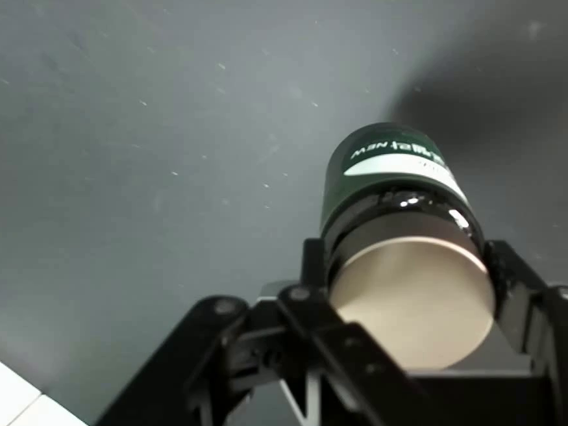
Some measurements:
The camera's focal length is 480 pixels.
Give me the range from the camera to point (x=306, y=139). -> ~34.0 cm.
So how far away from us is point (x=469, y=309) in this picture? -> ~14.4 cm.
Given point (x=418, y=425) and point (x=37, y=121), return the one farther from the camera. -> Point (x=37, y=121).
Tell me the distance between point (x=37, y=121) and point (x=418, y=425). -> ~41.3 cm.
